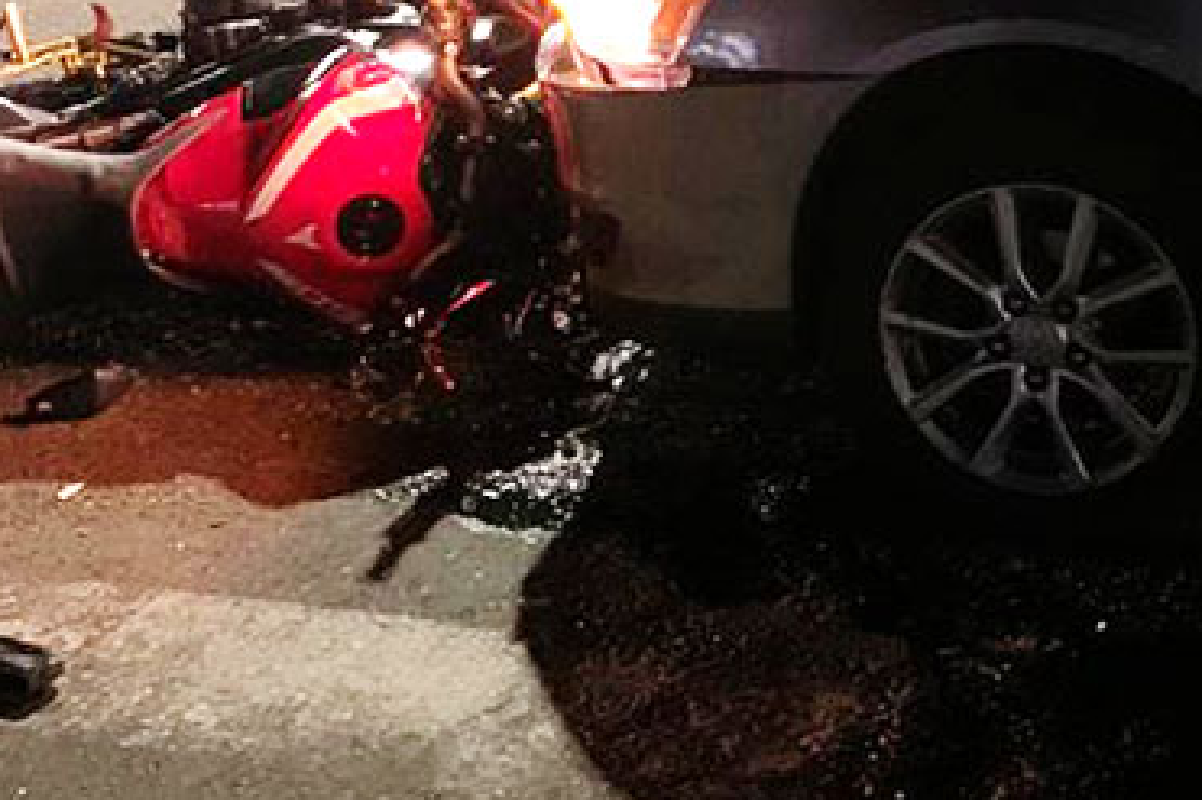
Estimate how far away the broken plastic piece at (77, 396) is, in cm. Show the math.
Endpoints: (9, 413), (133, 382)
Real span ≈ 23.7 cm
Apparent span = sqrt((133 - 9)^2 + (413 - 382)^2) = 128 px
Focal length ≈ 2320 px
Depth = focal length * real span / apparent span = 2320 * 23.7 / 128 = 429.6 cm
